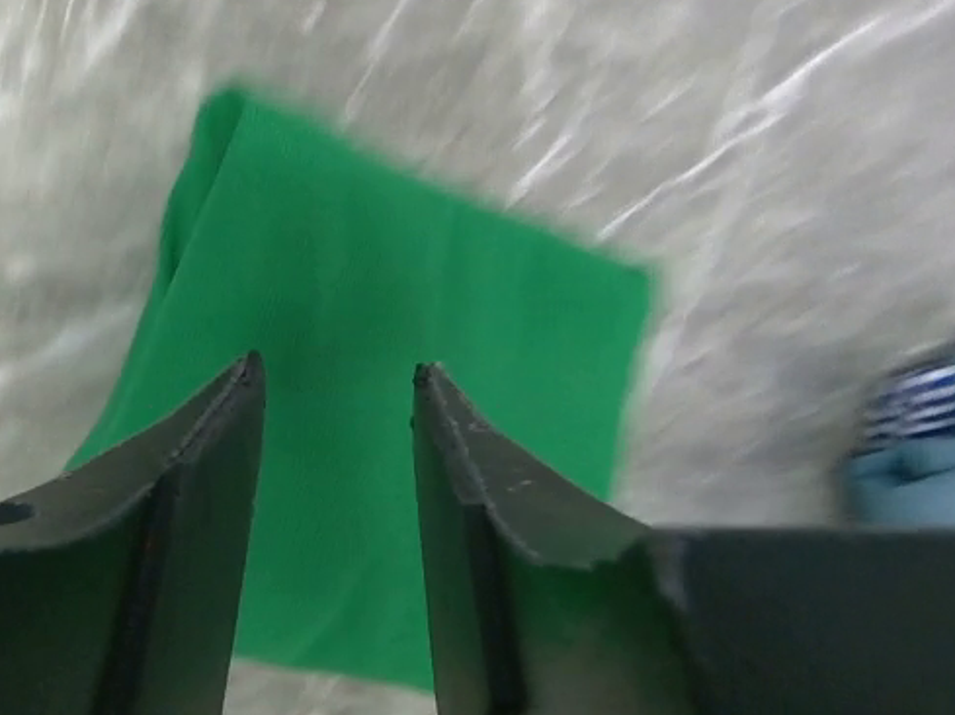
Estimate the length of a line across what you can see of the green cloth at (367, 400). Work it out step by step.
Real size ≈ 17.0 cm
Endpoints: (273, 661), (444, 191)
Size in the image = sqrt((444 - 273)^2 + (661 - 191)^2) = 500 px
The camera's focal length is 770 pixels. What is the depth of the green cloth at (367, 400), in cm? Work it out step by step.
Depth = focal length * real size / size in the image = 770 * 17.0 / 500 = 26.2 cm
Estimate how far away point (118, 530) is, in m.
0.071
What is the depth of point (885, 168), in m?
0.391
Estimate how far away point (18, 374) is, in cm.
22.8
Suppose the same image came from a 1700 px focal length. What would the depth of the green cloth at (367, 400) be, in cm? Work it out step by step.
Depth = focal length * real size / size in the image = 1700 * 17.0 / 500 = 57.8 cm
